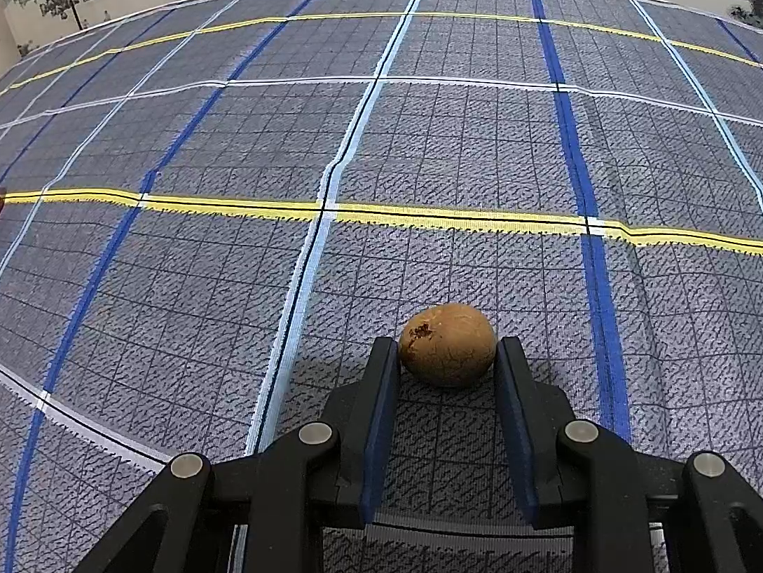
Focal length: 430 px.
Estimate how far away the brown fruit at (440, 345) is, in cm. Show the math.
Physical span ≈ 2.6 cm
Edges: (399, 345), (495, 345)
Span in the image = 495 - 399 = 96 px
Depth = focal length × physical span / span in the image = 430 × 2.6 / 96 = 11.6 cm
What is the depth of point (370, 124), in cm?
20.8
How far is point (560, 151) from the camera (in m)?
0.19
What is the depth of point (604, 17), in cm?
31.4
